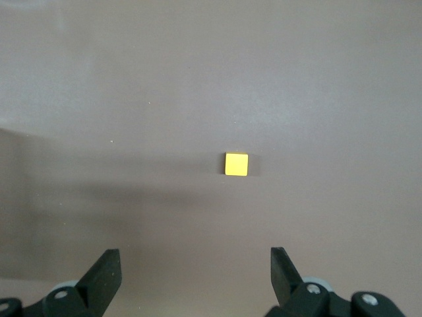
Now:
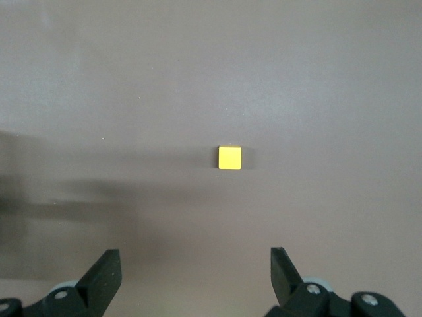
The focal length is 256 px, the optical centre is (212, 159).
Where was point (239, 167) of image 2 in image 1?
[245, 173]
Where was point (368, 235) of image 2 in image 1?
[370, 245]
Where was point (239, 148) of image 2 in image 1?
[246, 155]
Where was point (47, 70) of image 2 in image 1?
[60, 73]
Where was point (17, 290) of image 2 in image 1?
[18, 290]
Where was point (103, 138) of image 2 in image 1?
[111, 141]
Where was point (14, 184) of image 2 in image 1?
[21, 183]
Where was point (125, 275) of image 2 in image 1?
[127, 278]
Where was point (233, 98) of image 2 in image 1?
[241, 106]
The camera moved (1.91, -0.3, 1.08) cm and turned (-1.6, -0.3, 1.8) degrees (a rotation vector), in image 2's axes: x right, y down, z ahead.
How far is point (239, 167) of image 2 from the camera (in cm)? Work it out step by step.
Match in image 1: (245, 173)
Lens distortion: small
With the camera's turn undone = (245, 173) rotated by (1.6, 0.3, -1.8) degrees = (247, 165)
Parallax in x = 247 − 239 = 8 px, too small to triangulate
Estimated depth ≈ 57.7 cm
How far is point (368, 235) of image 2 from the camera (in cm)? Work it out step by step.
Match in image 1: (370, 245)
Lens distortion: small
With the camera's turn undone = (370, 245) rotated by (1.6, 0.3, -1.8) degrees = (373, 232)
Parallax in x = 373 − 368 = 5 px, too small to triangulate
Estimated depth ≈ 63.1 cm
